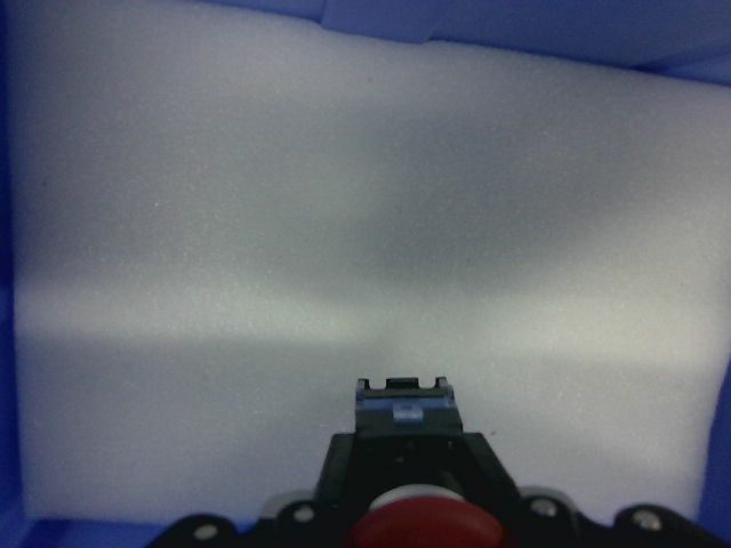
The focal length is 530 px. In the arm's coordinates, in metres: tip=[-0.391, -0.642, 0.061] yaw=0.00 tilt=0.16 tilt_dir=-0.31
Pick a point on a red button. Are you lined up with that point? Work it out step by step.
Red button: at (425, 522)
Where the gripper would land: (386, 417)
Gap right in the picture ≈ -0.008 m (as if seen from straight overhead; perspective puts the point's pixel right of the landing spot)
Gap up in the picture ≈ 0.018 m (as if seen from straight overhead; perspective puts the point's pixel below the landing spot)
Picture right, in the arm's axes = (cos(yaw), sin(yaw)) = (cos(0.00), sin(0.00)) = (1.000, 0.000)
Picture up, in the arm's axes = (-sin(yaw), cos(yaw)) = (0.000, 1.000)
Move = gap right × picture right + gap up × picture up = -0.008 × (1.000, 0.000) + 0.018 × (0.000, 1.000) = (-0.008, 0.018) m
Goal = tip + move = (-0.391, -0.642) + (-0.008, 0.018) = (-0.399, -0.624) m
Length of the move = √((-0.008)² + 0.018²) = 0.01970 m
Lined up (within 0.02 m)? 0.01970 < 0.02, so yes
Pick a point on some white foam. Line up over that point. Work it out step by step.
White foam: at (275, 210)
Where the gripper would land: (386, 417)
Gap right in the picture ≈ -0.036 m
Gap up in the picture ≈ 0.076 m
Picture right, in the arm's axes = (cos(yaw), sin(yaw)) = (cos(0.00), sin(0.00)) = (1.000, 0.000)
Picture up, in the arm's axes = (-sin(yaw), cos(yaw)) = (0.000, 1.000)
Move = gap right × picture right + gap up × picture up = -0.036 × (1.000, 0.000) + 0.076 × (0.000, 1.000) = (-0.036, 0.076) m
Goal = tip + move = (-0.391, -0.642) + (-0.036, 0.076) = (-0.427, -0.566) m
Length of the move = √((-0.036)² + 0.076²) = 0.084 m
Already lined up (within 0.02 m)? 0.084 ≥ 0.02, so no
